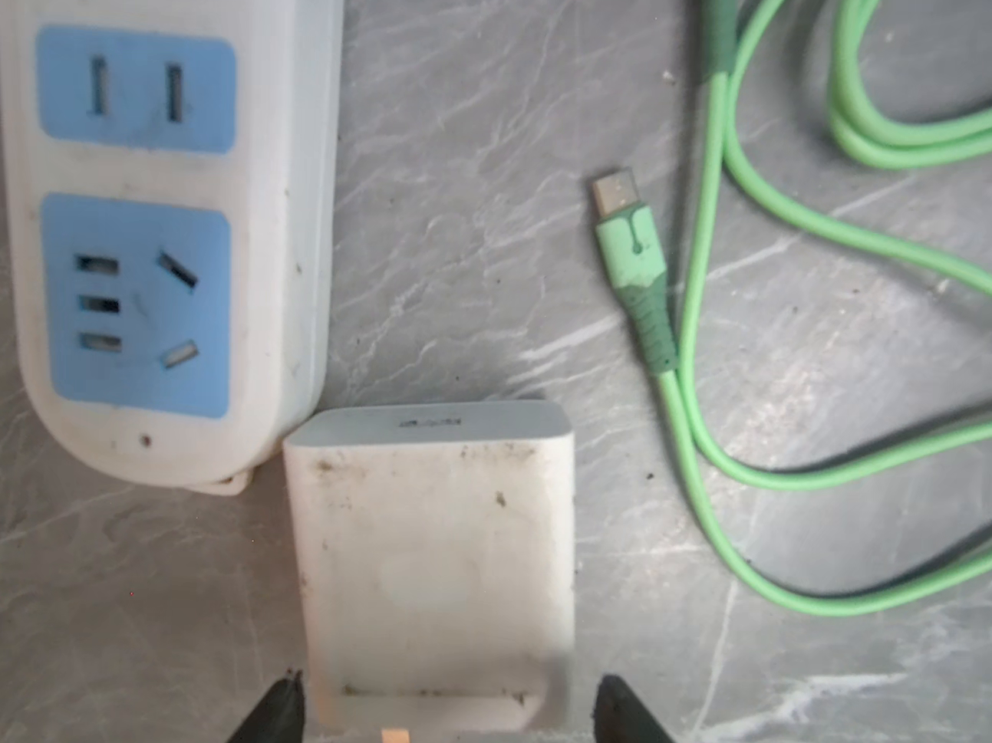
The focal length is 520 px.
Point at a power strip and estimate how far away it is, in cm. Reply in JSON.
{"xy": [167, 66], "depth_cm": 8.2}
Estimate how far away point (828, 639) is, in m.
0.125
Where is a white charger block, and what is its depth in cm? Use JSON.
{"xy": [433, 494], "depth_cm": 9.2}
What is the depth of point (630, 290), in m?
0.106
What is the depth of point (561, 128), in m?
0.106
